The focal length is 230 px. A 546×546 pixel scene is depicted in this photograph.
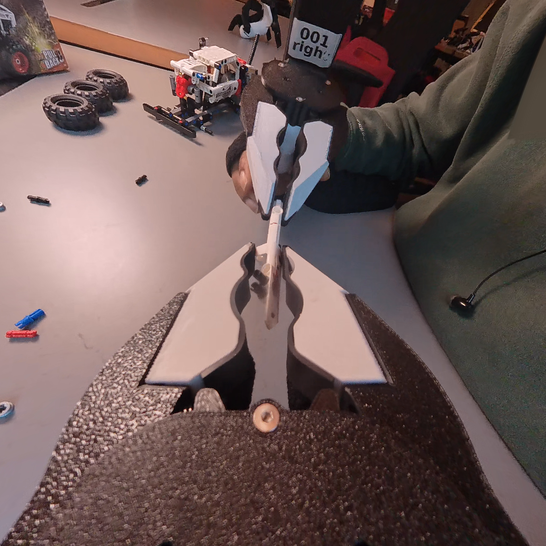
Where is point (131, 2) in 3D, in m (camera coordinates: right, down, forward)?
(-0.397, -0.757, 0.641)

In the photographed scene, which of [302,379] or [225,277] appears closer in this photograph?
[302,379]

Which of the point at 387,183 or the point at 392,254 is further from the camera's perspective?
the point at 387,183

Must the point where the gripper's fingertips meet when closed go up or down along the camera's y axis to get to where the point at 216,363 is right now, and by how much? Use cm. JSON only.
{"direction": "down", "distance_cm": 4.1}

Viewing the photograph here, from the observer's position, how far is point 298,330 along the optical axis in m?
0.079

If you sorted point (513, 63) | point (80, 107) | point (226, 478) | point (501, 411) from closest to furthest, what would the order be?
point (226, 478)
point (501, 411)
point (513, 63)
point (80, 107)

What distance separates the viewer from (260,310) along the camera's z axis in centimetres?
21.1

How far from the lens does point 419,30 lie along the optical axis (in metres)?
0.841

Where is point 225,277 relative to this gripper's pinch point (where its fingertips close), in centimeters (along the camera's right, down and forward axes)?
(-2.2, 1.6, -4.6)

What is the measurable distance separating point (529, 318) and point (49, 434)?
335 mm

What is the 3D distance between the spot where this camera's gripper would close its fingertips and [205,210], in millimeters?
155

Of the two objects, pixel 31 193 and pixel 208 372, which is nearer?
pixel 208 372

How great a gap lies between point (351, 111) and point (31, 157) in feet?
1.297

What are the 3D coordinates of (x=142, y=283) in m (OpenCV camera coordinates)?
(-0.115, 0.009, 0.201)

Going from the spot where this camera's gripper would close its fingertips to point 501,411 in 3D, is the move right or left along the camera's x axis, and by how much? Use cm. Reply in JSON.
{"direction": "right", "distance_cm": 18.8}

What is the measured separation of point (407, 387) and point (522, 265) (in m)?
0.208

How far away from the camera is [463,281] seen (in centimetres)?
22.1

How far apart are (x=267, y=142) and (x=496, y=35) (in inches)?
11.80

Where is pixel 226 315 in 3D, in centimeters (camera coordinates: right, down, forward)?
(-1.7, 1.6, 8.5)

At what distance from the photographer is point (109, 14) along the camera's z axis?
52.8 cm

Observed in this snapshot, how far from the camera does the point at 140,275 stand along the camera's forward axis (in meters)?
0.205

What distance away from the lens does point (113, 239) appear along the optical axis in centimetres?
22.0

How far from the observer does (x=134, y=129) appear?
1.108 ft

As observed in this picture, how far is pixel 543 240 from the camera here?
176mm

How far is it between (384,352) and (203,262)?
0.191m

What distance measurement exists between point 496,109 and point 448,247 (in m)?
0.151

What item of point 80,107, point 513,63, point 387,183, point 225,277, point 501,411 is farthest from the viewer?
point 387,183
